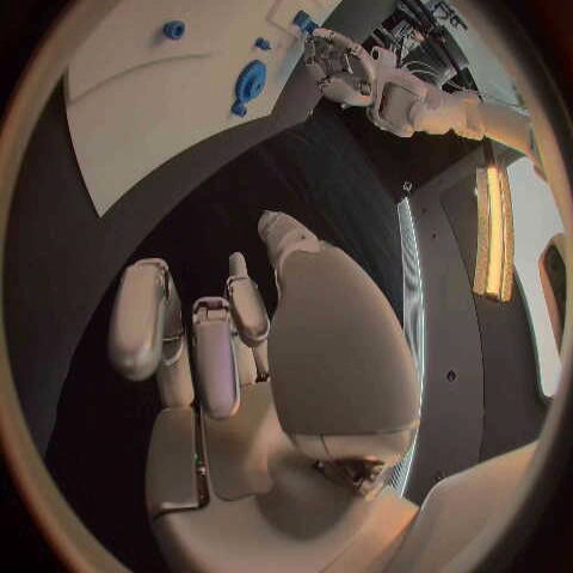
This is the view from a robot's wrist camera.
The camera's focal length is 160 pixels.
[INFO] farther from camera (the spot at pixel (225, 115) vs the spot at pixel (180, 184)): the spot at pixel (180, 184)
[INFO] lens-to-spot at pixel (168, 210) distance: 245mm
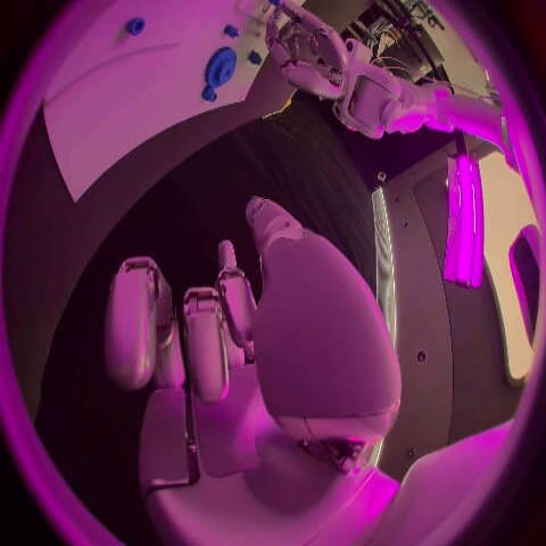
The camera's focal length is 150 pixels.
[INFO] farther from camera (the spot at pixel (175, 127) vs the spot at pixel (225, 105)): the spot at pixel (225, 105)
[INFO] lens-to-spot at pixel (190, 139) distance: 252mm
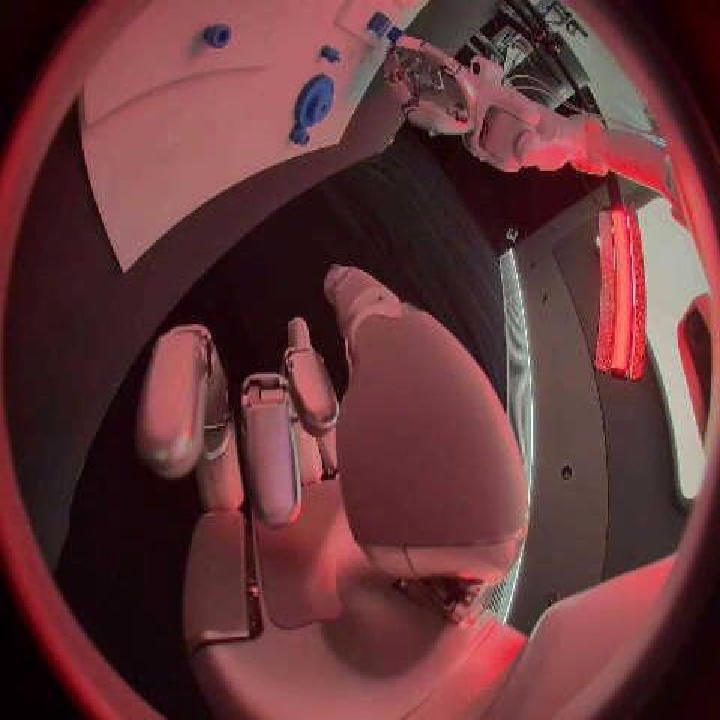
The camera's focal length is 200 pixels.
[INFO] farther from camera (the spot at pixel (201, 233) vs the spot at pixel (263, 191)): the spot at pixel (263, 191)
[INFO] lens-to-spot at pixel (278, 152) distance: 201mm
